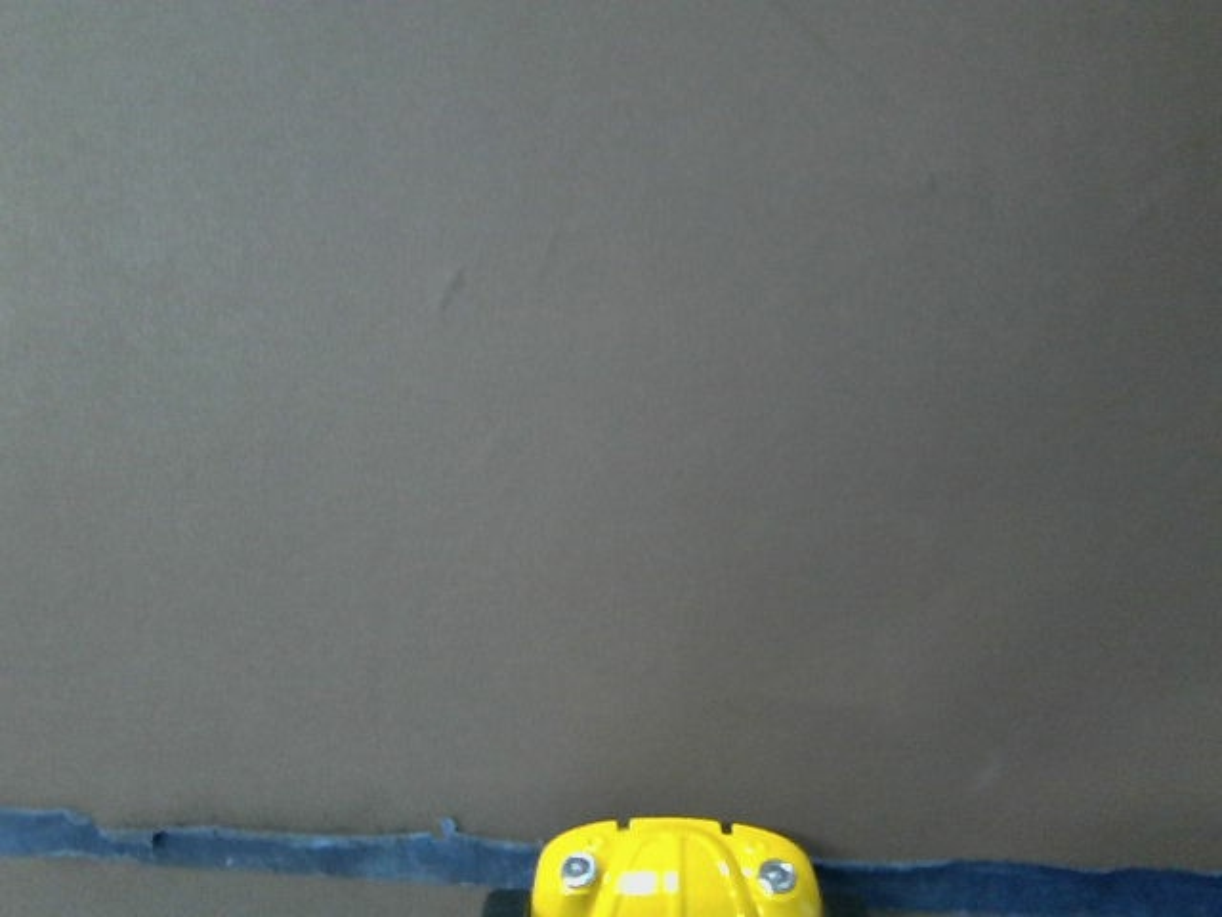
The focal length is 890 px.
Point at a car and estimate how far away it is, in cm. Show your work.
Pixel: (638, 868)
Opposite edges: (537, 867), (812, 867)
Apparent size = 812 - 537 = 275 px
True size ≈ 4.5 cm
Distance from the camera = focal length × true size / apparent size = 890 × 4.5 / 275 = 14.6 cm
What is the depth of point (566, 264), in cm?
16.9
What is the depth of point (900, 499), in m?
0.16
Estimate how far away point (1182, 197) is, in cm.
16.5
